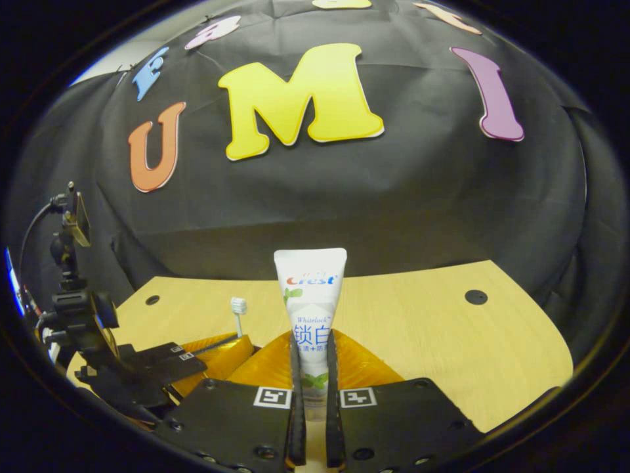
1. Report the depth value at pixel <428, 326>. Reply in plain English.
Roughly 12.0 in from the viewpoint.
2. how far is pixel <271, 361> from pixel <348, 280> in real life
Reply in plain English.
17.4 in
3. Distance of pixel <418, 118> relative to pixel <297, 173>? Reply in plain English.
approx 11.7 in
